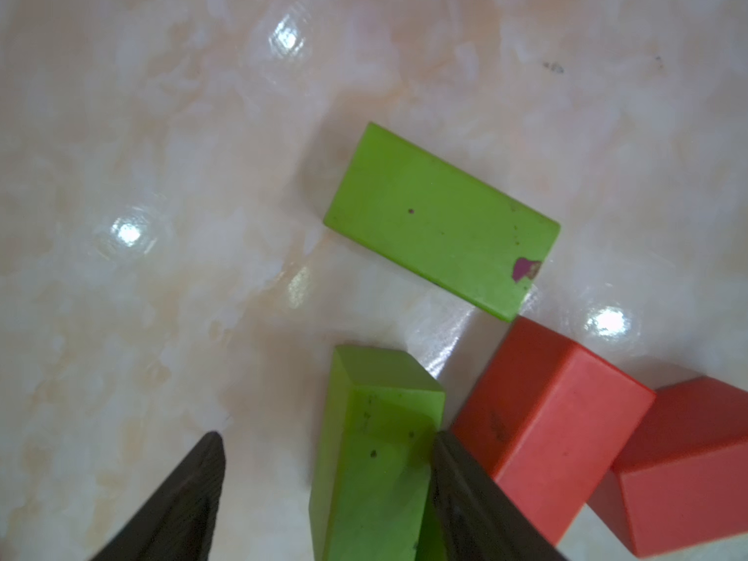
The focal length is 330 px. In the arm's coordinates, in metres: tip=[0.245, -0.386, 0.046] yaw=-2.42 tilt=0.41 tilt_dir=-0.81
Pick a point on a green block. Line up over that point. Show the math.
Green block: pixel (410, 207)
Spot straight below the gripper: (331, 446)
Offset right in the image ≈ 0.022 m
Offset up in the image ≈ 0.064 m
Image right, in the arm's axes = (cos(yaw), sin(yaw)) = (cos(-2.42), sin(-2.42)) = (-0.751, -0.661)
Image up, in the arm's axes = (-sin(yaw), cos(yaw)) = (0.661, -0.751)
Move = offset right × image right + offset up × image up = 0.022 × (-0.751, -0.661) + 0.064 × (0.661, -0.751) = (0.026, -0.063) m
Goal = tip + move = (0.245, -0.386) + (0.026, -0.063) = (0.271, -0.449) m
Length of the move = √(0.026² + (-0.063)²) = 0.068 m
Lined up before the move (within 0.02 m)? 0.068 ≥ 0.02, so no
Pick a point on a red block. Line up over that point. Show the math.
Red block: pixel (548, 418)
Spot straight below the gripper: (331, 446)
Offset right in the image ≈ 0.063 m
Offset up in the image ≈ 0.008 m
Image right, in the arm's axes = (cos(yaw), sin(yaw)) = (cos(-2.42), sin(-2.42)) = (-0.751, -0.661)
Image up, in the arm's axes = (-sin(yaw), cos(yaw)) = (0.661, -0.751)
Move = offset right × image right + offset up × image up = 0.063 × (-0.751, -0.661) + 0.008 × (0.661, -0.751) = (-0.042, -0.048) m
Goal = tip + move = (0.245, -0.386) + (-0.042, -0.048) = (0.203, -0.434) m
Length of the move = √((-0.042)² + (-0.048)²) = 0.064 m
Lined up before the move (within 0.02 m)? 0.064 ≥ 0.02, so no
